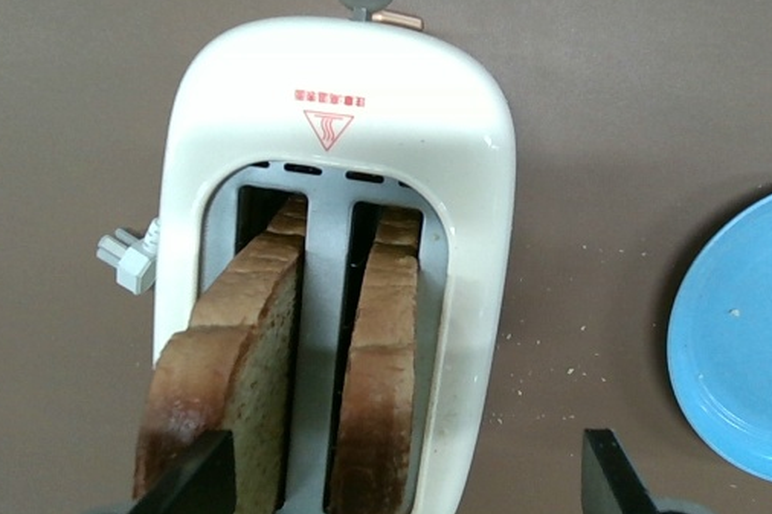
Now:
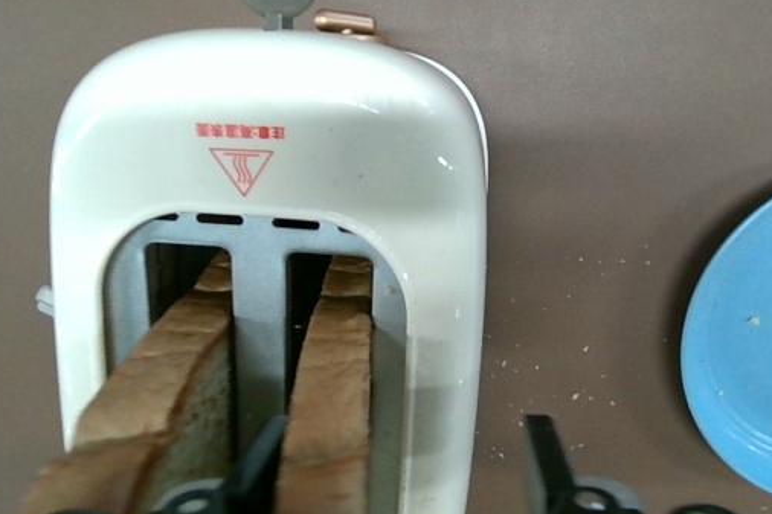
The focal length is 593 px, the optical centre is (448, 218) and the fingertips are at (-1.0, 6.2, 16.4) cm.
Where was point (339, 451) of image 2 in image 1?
[394, 345]
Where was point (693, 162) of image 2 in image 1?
[689, 167]
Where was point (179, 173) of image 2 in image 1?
[276, 128]
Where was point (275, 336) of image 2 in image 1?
[337, 269]
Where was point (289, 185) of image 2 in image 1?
[363, 144]
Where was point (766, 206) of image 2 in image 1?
[752, 208]
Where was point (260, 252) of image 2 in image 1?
[332, 198]
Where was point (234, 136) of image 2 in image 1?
[324, 102]
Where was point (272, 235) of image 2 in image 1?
[344, 185]
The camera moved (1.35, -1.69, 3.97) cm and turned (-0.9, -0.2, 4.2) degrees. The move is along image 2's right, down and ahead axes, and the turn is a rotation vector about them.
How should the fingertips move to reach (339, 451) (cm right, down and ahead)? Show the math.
Same point in image 1: (394, 345)
Lens distortion: small
Without the rotation = (394, 345) rotated by (0.9, 0.2, -4.2) degrees = (405, 339)
Shift in y = 339 - 451 = -112 px
Pixels from centre = 339 - 218 = 121 px
Depth = (focal length × move down - pixels from centre × move ahead) / shift = (593 × (-1.69) - 121 × 3.97) / (-112) = (-1002.17 - 480.37) / (-112) = -1482.54 / (-112) = 13.2 cm
Right of the camera = (x - centre x) × depth / focal length = (339 - 448) × 13.2 / 593 = -2.4 cm
Down from the camera = (y - centre y) × depth / focal length = (451 - 218) × 13.2 / 593 = 5.2 cm
From the fingertips = (right, down, depth) - fingertips = (-2.4, 5.2, 13.2) - (-1.0, 6.2, 16.4) = (-1.4, -1.0, -3.2) cm
Would the fingertips close on that exact spot? maybe
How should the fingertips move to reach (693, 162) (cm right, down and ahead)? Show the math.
Same point in image 1: (689, 167)
Lens distortion: small
Without the rotation = (689, 167) rotated by (0.9, 0.2, -4.2) degrees = (687, 140)
Shift in y = 140 - 162 = -22 px
Pixels from centre = 140 - 218 = -78 px
Depth = (focal length × move down - pixels from centre × move ahead) / shift = (593 × (-1.69) - (-78) × 3.97) / (-22) = (-1002.17 - (-309.66)) / (-22) = -692.51 / (-22) = 31.5 cm
Right of the camera = (x - centre x) × depth / focal length = (693 - 448) × 31.5 / 593 = 13.0 cm
Down from the camera = (y - centre y) × depth / focal length = (162 - 218) × 31.5 / 593 = -3.0 cm
From the fingertips = (right, down, depth) - fingertips = (13.0, -3.0, 31.5) - (-1.0, 6.2, 16.4) = (14.0, -9.2, 15.1) cm
Would the fingertips close on that exact spot? no
